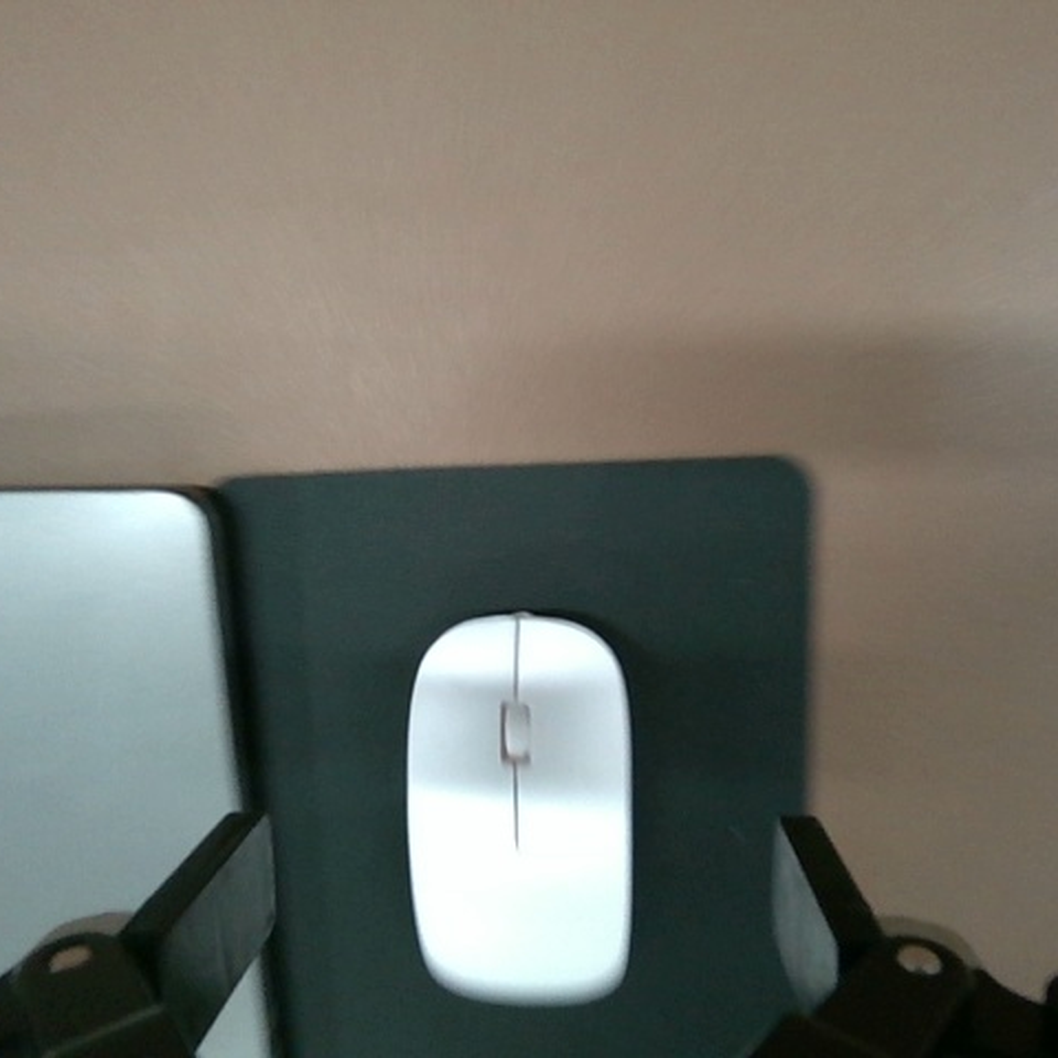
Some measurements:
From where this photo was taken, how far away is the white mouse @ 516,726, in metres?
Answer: Around 0.215 metres.
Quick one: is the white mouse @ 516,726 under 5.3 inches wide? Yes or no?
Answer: Yes.
